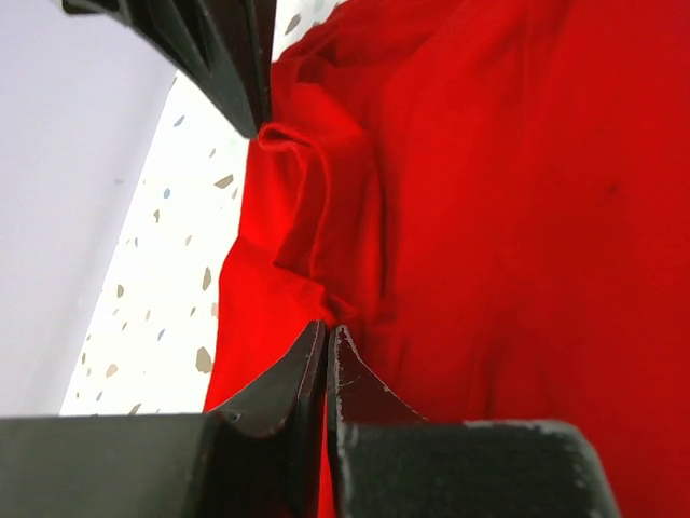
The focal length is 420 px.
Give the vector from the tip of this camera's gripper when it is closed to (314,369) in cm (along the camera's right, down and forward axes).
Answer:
(-0.1, 0.1, -4.8)

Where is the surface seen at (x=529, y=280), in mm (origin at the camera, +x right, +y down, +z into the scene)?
(64, 6, 150)

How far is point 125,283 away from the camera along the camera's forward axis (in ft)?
1.212

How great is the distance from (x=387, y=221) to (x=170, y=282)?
0.200 m

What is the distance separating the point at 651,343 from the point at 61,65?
1.719 feet

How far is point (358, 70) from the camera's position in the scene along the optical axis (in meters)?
0.250

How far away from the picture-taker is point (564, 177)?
5.96 inches

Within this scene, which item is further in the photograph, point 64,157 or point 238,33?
point 64,157

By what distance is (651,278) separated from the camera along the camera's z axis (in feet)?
0.413

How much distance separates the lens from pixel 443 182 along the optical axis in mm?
180

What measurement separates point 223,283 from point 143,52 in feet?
1.258

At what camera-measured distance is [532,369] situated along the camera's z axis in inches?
5.54

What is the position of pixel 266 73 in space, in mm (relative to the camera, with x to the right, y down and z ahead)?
(-41, -91, 202)

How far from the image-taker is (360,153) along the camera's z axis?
19.9 centimetres

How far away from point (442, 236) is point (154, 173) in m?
0.347

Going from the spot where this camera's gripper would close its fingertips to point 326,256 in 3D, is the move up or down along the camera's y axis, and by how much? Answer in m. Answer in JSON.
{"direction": "up", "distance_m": 0.027}

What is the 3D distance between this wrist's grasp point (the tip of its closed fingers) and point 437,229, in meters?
0.064

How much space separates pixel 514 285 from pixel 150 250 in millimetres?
313

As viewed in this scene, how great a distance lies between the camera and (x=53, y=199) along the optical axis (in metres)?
0.396

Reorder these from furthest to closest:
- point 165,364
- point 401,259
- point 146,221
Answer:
point 146,221 → point 165,364 → point 401,259

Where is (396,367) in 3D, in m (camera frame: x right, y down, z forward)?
(0.018, 0.042, 0.168)

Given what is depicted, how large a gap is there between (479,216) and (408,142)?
0.055 metres

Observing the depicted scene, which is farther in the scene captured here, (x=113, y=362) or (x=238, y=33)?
(x=113, y=362)

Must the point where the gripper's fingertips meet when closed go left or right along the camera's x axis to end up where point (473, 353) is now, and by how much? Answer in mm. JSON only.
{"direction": "right", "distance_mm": 53}

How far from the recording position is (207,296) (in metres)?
0.280

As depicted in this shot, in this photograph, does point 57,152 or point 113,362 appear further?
point 57,152

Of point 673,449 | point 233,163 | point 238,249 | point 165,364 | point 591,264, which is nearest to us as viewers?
point 673,449
